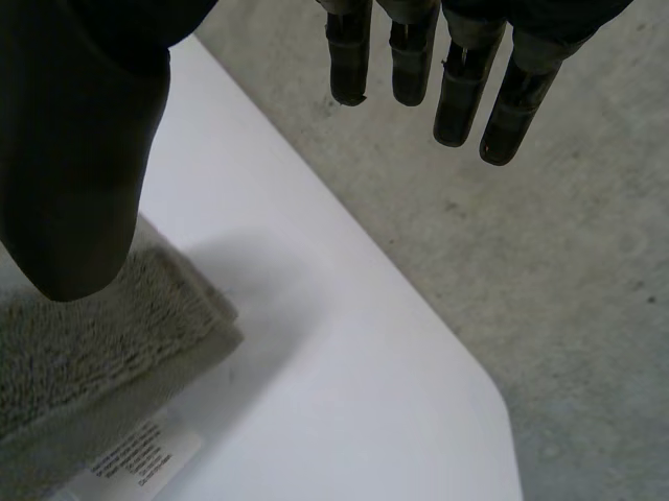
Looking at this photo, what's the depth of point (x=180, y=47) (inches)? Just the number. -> 20
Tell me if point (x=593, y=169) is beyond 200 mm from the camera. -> yes
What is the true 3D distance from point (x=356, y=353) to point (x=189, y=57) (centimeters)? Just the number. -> 40
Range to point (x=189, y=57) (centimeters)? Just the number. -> 50
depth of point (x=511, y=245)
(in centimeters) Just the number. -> 51
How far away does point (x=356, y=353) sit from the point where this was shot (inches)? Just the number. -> 14
